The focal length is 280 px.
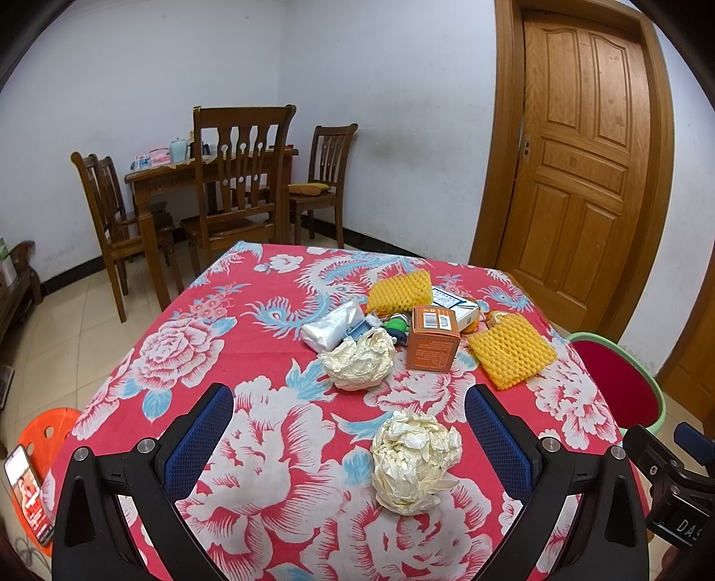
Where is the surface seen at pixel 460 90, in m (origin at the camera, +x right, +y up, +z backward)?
(0.588, 1.164, -1.061)

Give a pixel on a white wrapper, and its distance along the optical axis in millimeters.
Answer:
(329, 326), 274 millimeters

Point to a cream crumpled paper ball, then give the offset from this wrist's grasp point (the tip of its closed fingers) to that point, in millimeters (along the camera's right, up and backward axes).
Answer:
[414,461], offset (37, -56, -11)

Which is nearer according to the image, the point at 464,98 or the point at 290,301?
the point at 290,301

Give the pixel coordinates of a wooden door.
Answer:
(581, 157)

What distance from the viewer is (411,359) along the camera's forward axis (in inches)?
10.10

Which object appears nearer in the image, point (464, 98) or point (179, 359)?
point (179, 359)

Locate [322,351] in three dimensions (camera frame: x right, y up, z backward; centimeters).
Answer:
(-2.8, -4.4, -26.7)

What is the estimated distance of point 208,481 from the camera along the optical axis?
0.485 ft

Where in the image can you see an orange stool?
(45,429)

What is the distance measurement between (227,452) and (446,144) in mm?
1615

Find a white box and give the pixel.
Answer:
(454, 306)

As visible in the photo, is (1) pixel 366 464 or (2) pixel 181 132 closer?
(1) pixel 366 464

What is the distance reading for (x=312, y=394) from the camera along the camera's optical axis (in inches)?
9.11

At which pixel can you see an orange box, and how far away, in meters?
[432, 340], 0.240 meters

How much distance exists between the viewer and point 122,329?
1075mm

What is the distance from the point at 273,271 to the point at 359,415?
28.6cm

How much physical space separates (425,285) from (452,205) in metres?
1.311

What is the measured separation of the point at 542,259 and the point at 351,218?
4.422 feet

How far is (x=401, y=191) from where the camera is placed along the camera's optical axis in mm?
1609

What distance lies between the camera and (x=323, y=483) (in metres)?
0.162

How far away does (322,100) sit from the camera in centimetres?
173.4

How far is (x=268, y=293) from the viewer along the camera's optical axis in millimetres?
371
